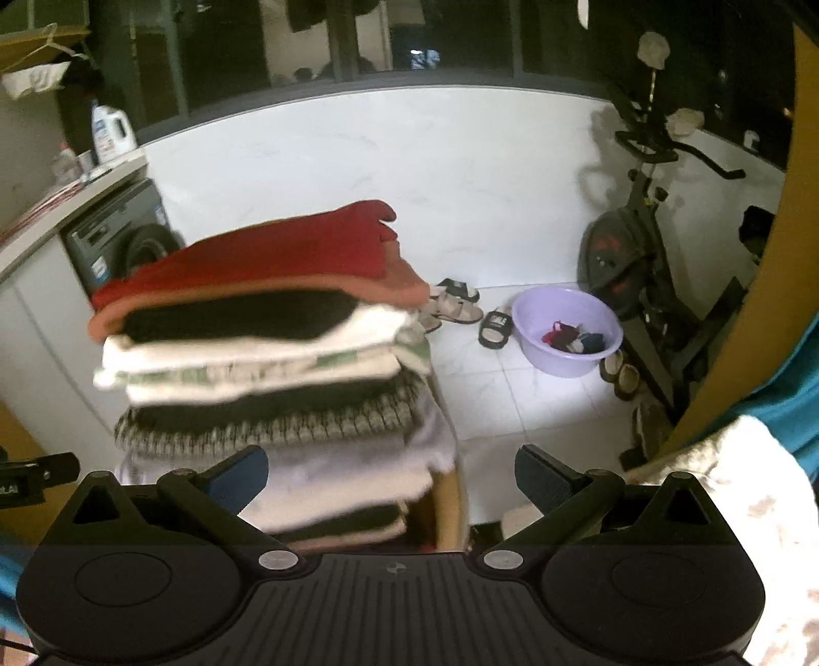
Hey, how wide's the fabric at (294,313)?
The physical width of the fabric at (294,313) comes out to 0.049 m.
